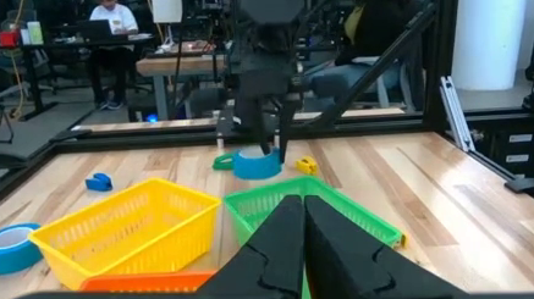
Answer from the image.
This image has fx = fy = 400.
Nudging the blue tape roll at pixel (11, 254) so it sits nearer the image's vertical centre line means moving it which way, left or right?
Right
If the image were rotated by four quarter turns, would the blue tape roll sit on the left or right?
Left
